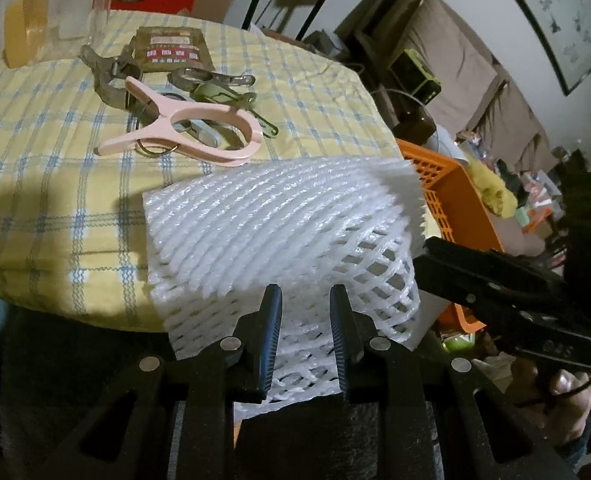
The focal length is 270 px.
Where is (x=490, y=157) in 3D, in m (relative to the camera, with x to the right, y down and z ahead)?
(0.848, -0.347, 0.908)

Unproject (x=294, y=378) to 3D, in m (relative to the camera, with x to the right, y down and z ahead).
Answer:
(-0.001, 0.068, 0.119)

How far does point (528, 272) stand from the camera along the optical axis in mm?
134

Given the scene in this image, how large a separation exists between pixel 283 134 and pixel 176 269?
159 mm

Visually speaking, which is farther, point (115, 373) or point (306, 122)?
point (306, 122)

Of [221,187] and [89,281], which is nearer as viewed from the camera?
[89,281]

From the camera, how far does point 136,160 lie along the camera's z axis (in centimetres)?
15.4

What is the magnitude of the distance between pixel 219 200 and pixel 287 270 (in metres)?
0.054

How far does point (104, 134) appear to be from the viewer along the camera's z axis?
5.85 inches

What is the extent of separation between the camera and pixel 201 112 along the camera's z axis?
0.556 ft

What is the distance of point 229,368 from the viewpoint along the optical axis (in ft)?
0.235

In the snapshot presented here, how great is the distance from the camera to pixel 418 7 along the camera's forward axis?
0.620 meters

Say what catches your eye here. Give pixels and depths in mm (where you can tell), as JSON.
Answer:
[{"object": "brown packet", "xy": [173, 48], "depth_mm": 219}, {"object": "amber container", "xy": [25, 31]}, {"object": "pink plastic clip", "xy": [186, 127], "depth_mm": 178}, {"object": "orange slotted basket", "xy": [448, 188], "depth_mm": 518}, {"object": "white foam net sleeve", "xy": [273, 223]}, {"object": "yellow checked table", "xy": [47, 162]}]

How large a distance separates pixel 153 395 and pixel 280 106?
0.867 feet

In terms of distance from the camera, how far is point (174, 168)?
0.166 meters

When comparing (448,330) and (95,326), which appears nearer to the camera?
(95,326)

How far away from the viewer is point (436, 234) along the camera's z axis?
10.44 inches

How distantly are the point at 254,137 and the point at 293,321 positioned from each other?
0.424ft
